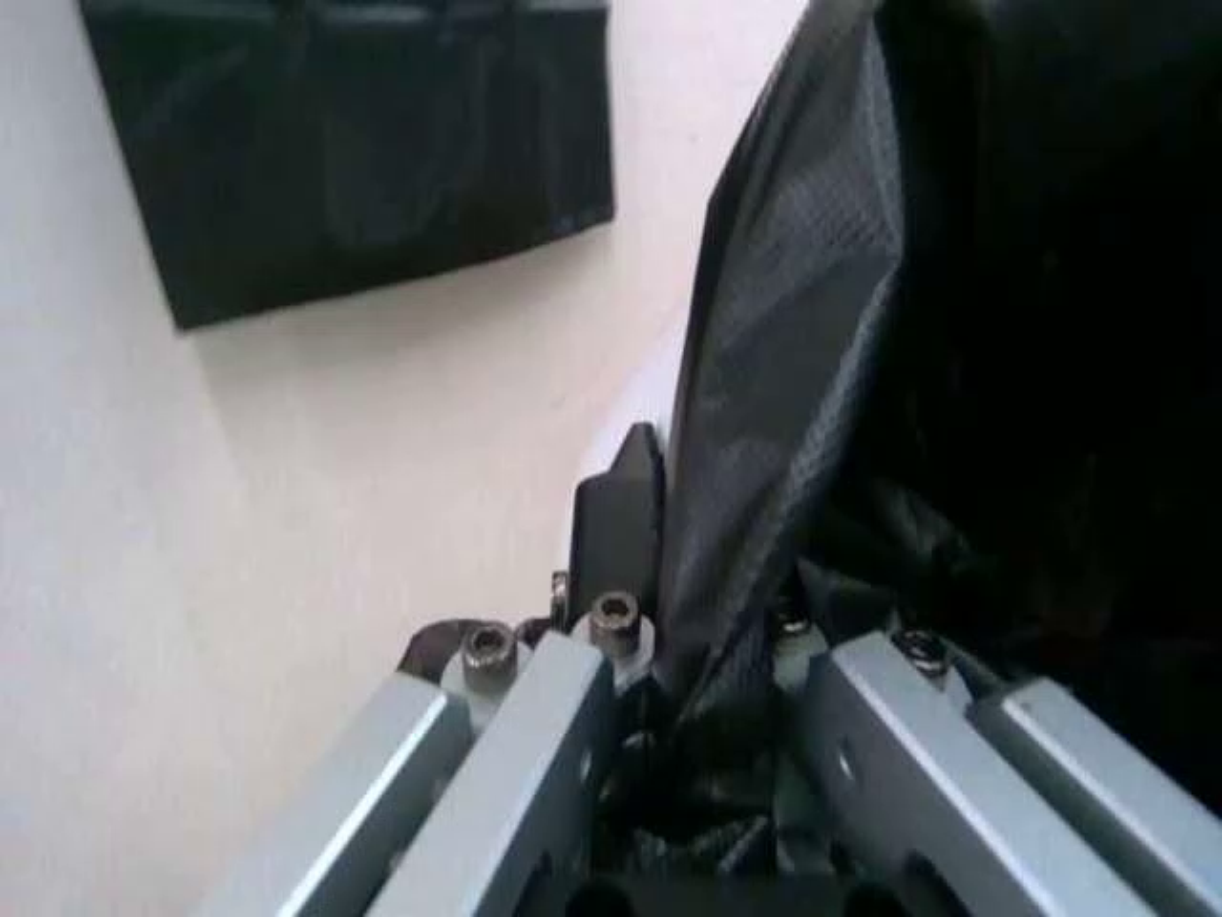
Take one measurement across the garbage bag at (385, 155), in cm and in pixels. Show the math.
Real span ≈ 29.0 cm
Edges: (128, 164), (609, 148)
Span in the image = √((609 − 128)² + (164 − 148)²) = 481 px
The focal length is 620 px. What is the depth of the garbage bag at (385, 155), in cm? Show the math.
Depth = focal length × real span ÷ span in the image = 620 × 29.0 ÷ 481 = 37.4 cm
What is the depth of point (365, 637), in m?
0.497
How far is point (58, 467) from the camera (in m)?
0.367
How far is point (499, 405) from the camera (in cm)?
49.8
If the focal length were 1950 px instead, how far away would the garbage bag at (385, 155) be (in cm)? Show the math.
Depth = focal length × real span ÷ span in the image = 1950 × 29.0 ÷ 481 = 117.6 cm
